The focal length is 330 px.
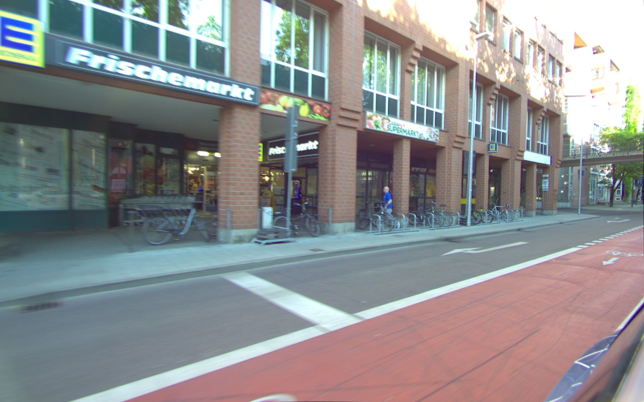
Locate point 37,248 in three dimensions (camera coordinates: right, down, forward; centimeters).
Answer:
(-639, 112, 758)

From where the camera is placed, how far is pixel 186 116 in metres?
10.6

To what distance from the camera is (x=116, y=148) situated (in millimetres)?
11665

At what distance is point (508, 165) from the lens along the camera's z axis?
20.9 meters

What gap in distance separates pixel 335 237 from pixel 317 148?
331 centimetres

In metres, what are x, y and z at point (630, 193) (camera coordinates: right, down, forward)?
(50.83, -0.52, 54.07)

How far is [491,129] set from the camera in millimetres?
19517

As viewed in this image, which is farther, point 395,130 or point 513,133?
point 513,133

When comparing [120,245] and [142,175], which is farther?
[142,175]

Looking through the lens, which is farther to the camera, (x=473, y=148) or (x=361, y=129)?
(x=473, y=148)

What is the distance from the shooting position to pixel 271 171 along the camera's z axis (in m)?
17.6

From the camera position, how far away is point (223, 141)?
9259 mm

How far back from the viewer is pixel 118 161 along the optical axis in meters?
11.7

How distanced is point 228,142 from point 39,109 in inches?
226

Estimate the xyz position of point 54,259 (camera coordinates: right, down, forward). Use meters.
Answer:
(-5.25, 1.20, 6.63)

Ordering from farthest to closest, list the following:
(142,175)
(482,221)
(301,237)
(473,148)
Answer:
(482,221)
(473,148)
(142,175)
(301,237)

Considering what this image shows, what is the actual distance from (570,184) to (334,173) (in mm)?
47084

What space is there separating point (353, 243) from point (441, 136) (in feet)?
28.9

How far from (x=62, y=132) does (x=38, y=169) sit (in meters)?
1.22

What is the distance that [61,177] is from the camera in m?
10.0

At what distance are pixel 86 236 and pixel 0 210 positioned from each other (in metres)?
2.51

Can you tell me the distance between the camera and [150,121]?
1150 centimetres

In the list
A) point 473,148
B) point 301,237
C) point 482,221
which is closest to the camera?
point 301,237
